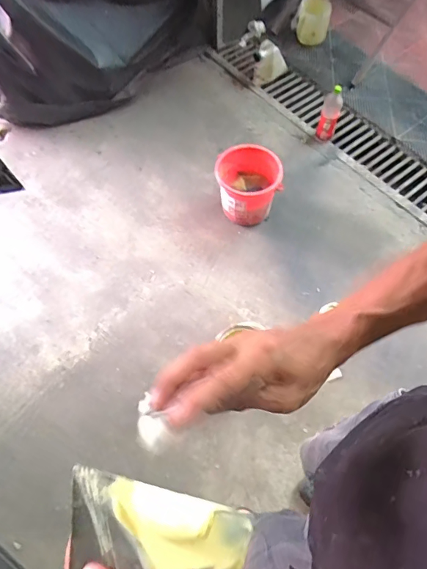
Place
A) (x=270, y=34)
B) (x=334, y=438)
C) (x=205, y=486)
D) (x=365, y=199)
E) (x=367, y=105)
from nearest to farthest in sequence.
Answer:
1. (x=334, y=438)
2. (x=205, y=486)
3. (x=365, y=199)
4. (x=367, y=105)
5. (x=270, y=34)

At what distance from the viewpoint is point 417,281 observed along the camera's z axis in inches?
14.87

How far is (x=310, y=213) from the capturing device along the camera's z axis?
169.1 centimetres

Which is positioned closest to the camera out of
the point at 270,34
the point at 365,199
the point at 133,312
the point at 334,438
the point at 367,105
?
the point at 334,438

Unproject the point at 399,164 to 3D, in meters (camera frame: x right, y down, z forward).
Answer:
(0.882, -0.569, 1.953)

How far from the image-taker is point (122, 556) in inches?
10.67

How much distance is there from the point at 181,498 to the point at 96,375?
1.22m

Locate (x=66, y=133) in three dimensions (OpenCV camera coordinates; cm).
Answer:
(-66.5, -68.6, 192.6)

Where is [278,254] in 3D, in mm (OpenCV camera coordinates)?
(254, -116, 1624)

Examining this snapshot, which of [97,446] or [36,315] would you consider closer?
[97,446]

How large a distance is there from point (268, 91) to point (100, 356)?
149.9cm

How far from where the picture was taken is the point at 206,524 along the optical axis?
0.828 ft

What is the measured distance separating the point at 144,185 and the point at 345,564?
5.207ft

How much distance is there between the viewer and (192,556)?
0.859 ft

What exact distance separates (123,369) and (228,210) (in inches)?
28.08

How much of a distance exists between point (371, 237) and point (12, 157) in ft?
5.12

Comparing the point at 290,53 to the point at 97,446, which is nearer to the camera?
the point at 97,446

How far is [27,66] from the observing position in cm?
169.3

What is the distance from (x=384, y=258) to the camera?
168.2cm

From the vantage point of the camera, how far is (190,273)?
1.59m

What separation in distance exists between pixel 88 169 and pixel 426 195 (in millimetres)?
1476

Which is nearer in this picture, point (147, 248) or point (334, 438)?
point (334, 438)

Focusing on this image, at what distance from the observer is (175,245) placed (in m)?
1.61
